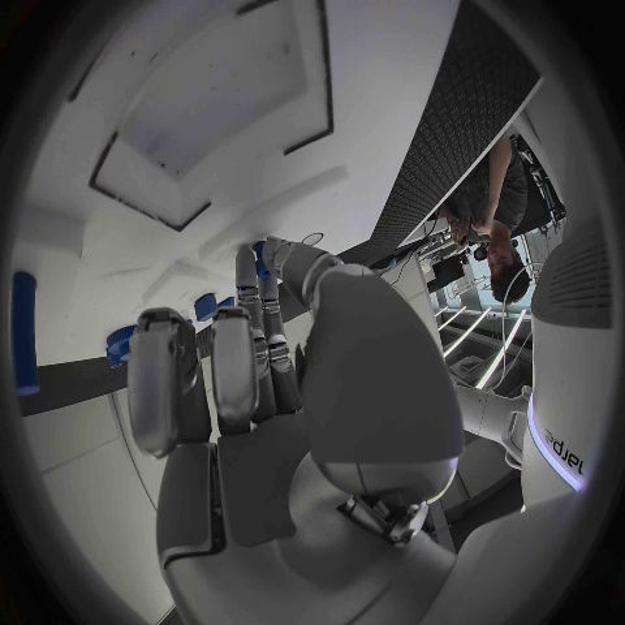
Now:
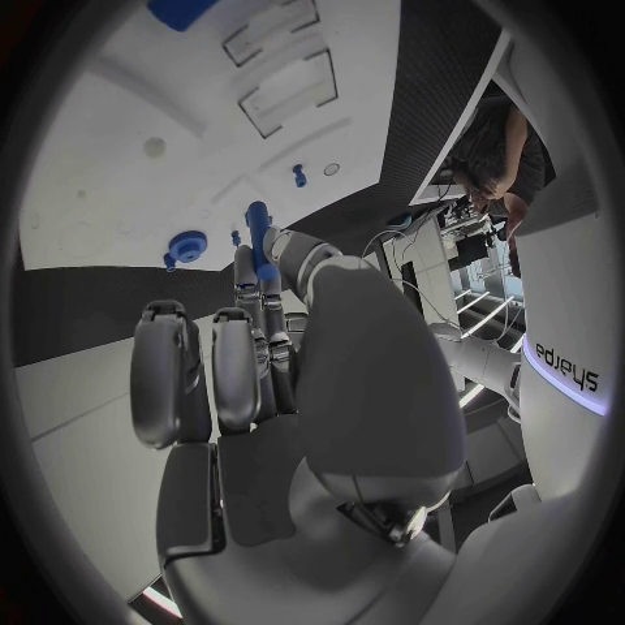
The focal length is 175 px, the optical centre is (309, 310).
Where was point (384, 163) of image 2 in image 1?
[380, 219]
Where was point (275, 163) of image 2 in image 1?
[225, 247]
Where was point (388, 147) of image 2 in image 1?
[389, 202]
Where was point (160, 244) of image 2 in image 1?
[98, 341]
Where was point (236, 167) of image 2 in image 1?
[162, 263]
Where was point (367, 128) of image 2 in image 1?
[371, 182]
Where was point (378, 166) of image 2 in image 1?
[373, 224]
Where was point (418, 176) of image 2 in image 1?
[412, 224]
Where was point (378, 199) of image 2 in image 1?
[365, 252]
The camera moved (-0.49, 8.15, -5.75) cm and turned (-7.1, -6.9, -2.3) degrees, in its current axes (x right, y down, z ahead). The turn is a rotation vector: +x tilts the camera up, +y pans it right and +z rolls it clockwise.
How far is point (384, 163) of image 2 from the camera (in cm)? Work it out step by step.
Same point in image 1: (380, 219)
Lens distortion: too large to triangulate
Depth by eye ≈ 23.8 cm
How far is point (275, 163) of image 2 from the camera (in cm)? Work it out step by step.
Same point in image 1: (225, 247)
Lens distortion: too large to triangulate
Depth by eye ≈ 16.8 cm
